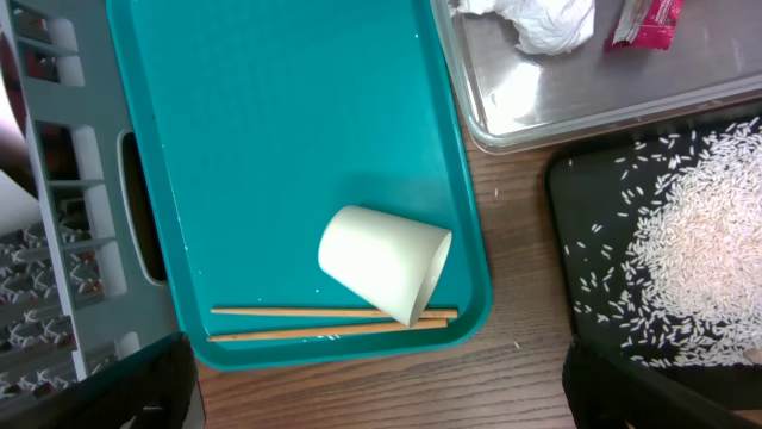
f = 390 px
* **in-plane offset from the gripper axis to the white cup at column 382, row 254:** Right 0.002 meters, down 0.068 meters.
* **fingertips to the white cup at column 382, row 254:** 0.177 meters.
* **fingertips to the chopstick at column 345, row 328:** 0.261 meters.
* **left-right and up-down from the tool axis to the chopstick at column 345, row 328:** Left 0.030 meters, down 0.166 meters.
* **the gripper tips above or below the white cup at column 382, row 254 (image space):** Below.
